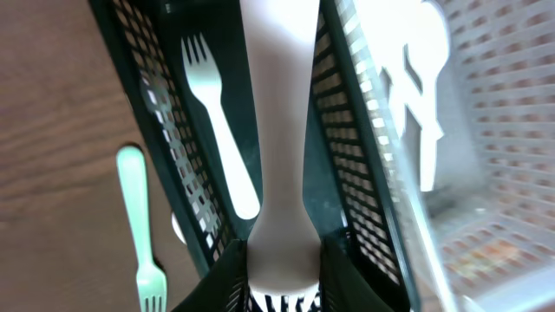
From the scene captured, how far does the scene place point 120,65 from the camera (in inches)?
5.88

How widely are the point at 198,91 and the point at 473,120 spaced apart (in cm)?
25.2

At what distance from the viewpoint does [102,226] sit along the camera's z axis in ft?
0.803

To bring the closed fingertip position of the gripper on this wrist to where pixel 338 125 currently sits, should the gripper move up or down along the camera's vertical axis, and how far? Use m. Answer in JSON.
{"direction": "up", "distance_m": 0.056}

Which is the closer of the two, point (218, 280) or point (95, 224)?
point (218, 280)

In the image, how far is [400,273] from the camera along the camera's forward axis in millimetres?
188

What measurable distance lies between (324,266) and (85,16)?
0.858 feet

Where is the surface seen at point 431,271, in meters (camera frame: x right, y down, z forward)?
(0.096, 0.073, 0.177)

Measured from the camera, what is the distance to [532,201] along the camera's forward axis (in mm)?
235

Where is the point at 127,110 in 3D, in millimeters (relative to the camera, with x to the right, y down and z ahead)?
(-127, -39, 234)

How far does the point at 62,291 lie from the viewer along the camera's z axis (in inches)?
9.78

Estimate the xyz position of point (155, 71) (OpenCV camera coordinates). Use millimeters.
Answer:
(-83, -57, 188)

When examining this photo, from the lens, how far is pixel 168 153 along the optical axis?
6.44 inches

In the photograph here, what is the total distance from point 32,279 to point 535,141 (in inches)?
16.95

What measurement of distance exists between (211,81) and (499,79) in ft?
0.761

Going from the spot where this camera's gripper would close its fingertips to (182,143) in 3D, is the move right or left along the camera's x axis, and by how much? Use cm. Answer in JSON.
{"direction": "left", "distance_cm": 6.5}

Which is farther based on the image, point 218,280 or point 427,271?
point 427,271

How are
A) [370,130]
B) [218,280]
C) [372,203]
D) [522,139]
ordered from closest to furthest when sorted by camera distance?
[218,280], [370,130], [372,203], [522,139]

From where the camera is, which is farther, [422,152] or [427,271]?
[422,152]

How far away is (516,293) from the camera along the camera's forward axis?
0.721 ft

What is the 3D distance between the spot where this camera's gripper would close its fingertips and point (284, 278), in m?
0.008

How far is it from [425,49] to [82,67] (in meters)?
0.287

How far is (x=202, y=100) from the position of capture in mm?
235

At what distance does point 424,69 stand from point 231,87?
0.556 feet

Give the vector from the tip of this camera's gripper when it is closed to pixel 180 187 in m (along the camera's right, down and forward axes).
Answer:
(-0.057, -0.015, 0.070)

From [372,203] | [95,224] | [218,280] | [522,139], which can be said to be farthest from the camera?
[95,224]

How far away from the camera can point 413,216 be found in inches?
6.73
